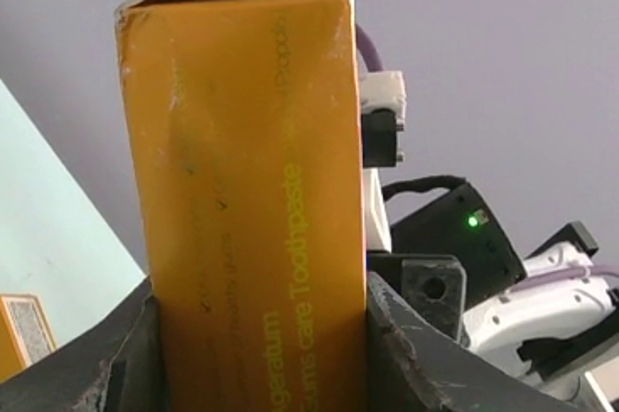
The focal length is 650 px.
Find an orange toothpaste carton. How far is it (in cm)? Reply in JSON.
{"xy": [240, 81], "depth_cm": 10.4}
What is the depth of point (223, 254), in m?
0.112
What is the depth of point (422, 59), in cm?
82.3
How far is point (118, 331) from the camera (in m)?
0.103
